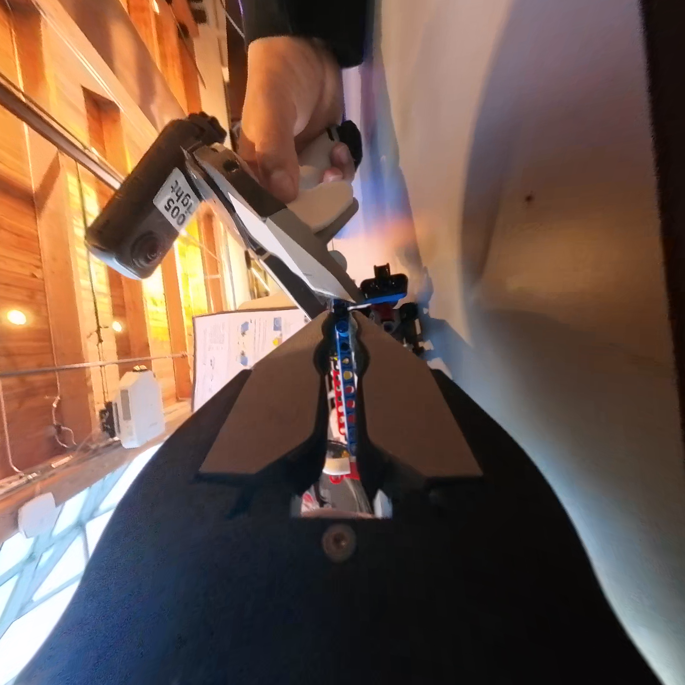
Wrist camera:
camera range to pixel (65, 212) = 305.3 cm.
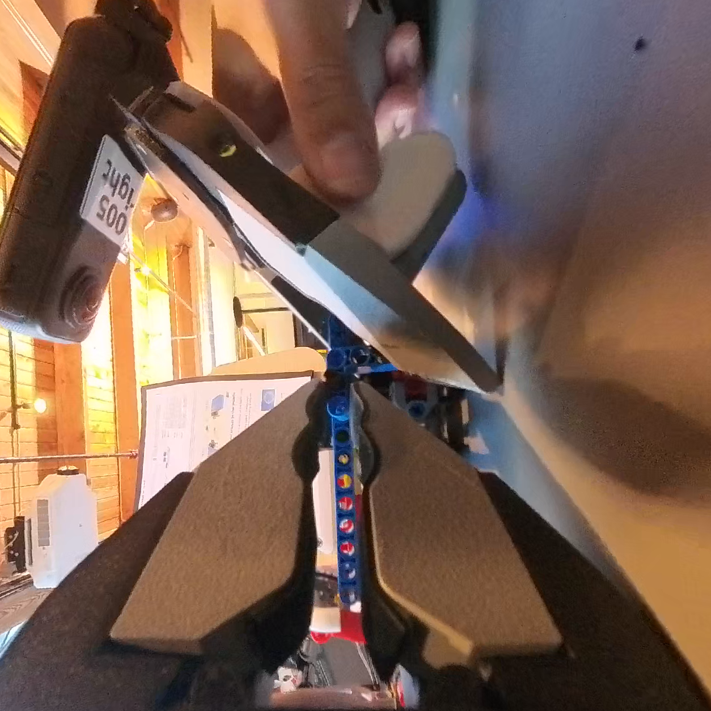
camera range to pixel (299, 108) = 14.9 cm.
